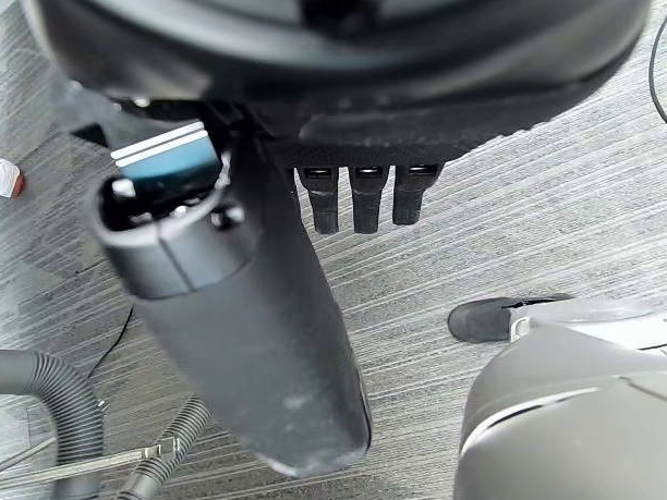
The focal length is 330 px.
[request] So which is further, pixel (473, 471) or the blue-and-white tag at pixel (168, 155)?
[reply] pixel (473, 471)
[request] Using depth, how far is the blue-and-white tag at pixel (168, 155) from pixel (473, 471)?
[reply] 5.6 inches
[request] How far back from the lens is pixel (574, 433)?
[reply] 4.4 inches
